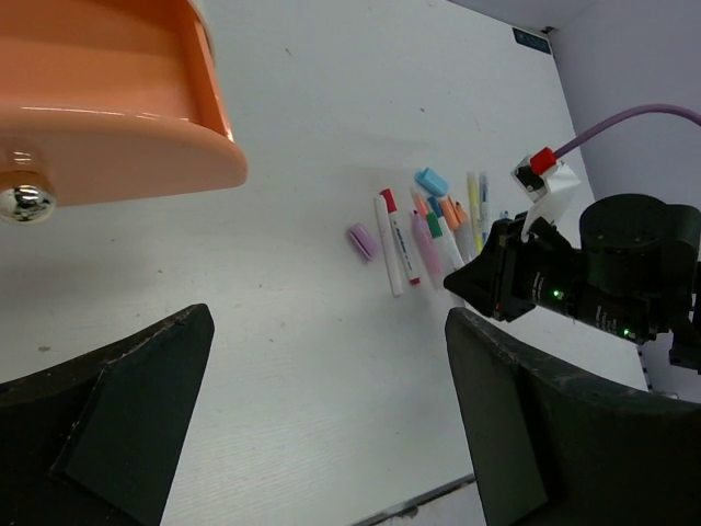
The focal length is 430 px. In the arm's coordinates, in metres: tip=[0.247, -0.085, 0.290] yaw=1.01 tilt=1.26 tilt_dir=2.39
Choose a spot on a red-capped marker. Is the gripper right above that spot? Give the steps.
Red-capped marker: at (410, 267)
Spot straight below the gripper: (179, 372)
Gap right in the picture ≈ 0.252 m
Gap up in the picture ≈ 0.135 m
Picture right, in the arm's axes = (cos(yaw), sin(yaw)) = (cos(1.01), sin(1.01)) = (0.532, 0.847)
Picture up, in the arm's axes = (-sin(yaw), cos(yaw)) = (-0.847, 0.532)
Move = gap right × picture right + gap up × picture up = 0.252 × (0.532, 0.847) + 0.135 × (-0.847, 0.532) = (0.020, 0.285) m
New position = tip + move = (0.247, -0.085) + (0.020, 0.285) = (0.267, 0.200) m
Length of the move = √(0.020² + 0.285²) = 0.286 m
Lined up (within 0.02 m)? 0.286 ≥ 0.02, so no
